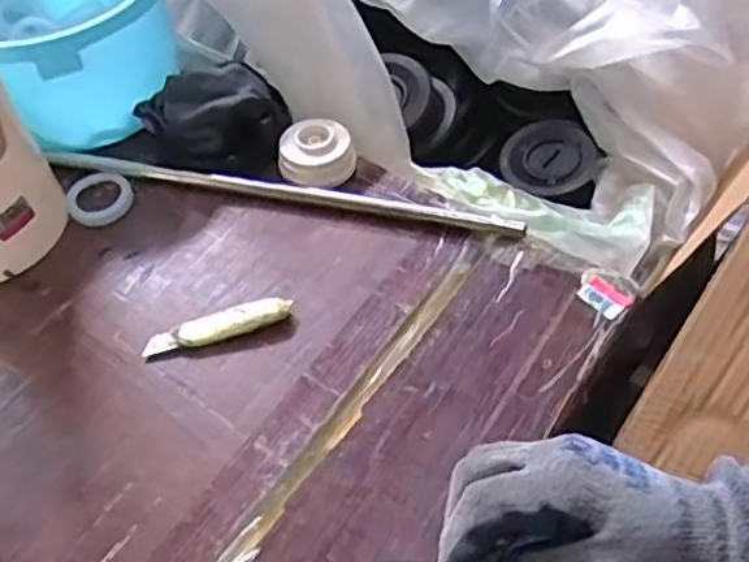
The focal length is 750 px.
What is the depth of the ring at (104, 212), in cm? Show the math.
Edges: (66, 199), (133, 199)
Physical size ≈ 6.0 cm
Apparent size = 133 - 66 = 67 px
Depth = focal length × physical size / apparent size = 750 × 6.0 / 67 = 67.2 cm
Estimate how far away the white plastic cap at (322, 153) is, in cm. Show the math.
Edges: (278, 156), (357, 156)
Physical size ≈ 7.0 cm
Apparent size = 357 - 278 = 79 px
Depth = focal length × physical size / apparent size = 750 × 7.0 / 79 = 66.5 cm
